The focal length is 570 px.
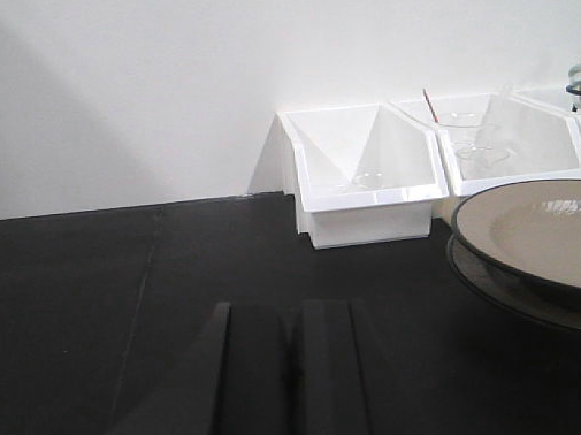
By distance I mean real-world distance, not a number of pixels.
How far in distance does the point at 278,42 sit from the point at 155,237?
0.987ft

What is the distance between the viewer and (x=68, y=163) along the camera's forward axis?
76.8 cm

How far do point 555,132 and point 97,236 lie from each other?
554 millimetres

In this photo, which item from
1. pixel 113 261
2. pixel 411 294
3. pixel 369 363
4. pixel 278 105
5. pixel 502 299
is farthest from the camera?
pixel 278 105

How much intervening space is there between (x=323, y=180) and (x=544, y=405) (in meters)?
0.466

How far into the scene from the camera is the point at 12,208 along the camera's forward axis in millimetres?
780

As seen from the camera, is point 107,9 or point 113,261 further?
point 107,9

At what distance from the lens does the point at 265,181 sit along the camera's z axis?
81.0cm

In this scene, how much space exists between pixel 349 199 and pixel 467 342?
193mm

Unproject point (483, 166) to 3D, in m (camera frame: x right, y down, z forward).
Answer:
(0.261, -0.069, 0.770)

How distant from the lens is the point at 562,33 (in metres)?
0.785

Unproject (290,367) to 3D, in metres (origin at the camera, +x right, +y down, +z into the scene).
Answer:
(0.000, 0.025, 0.095)

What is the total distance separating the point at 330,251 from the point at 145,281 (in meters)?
0.196

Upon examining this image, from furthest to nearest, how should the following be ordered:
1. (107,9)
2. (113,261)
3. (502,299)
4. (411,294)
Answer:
(107,9) > (113,261) > (411,294) > (502,299)

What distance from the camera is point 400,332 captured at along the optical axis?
1.544ft

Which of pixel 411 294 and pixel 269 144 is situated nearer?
pixel 411 294

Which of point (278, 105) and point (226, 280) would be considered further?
point (278, 105)

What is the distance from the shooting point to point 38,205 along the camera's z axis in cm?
78.3

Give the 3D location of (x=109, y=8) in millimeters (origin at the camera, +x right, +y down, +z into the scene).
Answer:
(-226, -261, 704)

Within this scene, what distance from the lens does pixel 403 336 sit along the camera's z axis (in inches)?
18.25

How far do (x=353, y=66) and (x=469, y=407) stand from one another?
507 mm

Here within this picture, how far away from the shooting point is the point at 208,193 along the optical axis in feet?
2.646

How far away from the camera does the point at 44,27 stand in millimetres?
703
